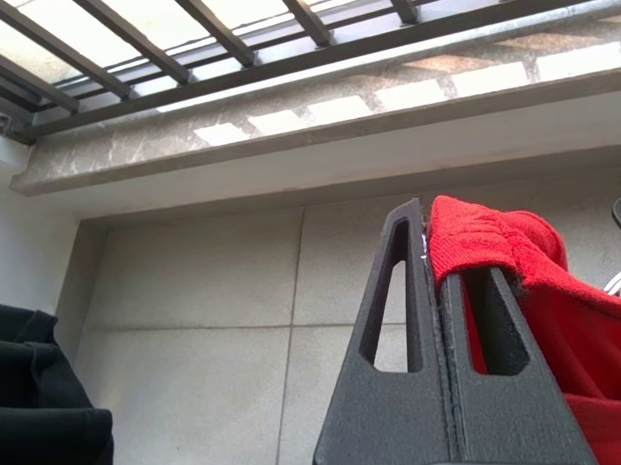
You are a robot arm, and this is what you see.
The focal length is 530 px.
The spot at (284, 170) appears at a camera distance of 0.955 m.
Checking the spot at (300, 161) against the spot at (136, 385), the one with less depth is the spot at (300, 161).
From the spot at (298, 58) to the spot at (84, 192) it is 0.619 m.
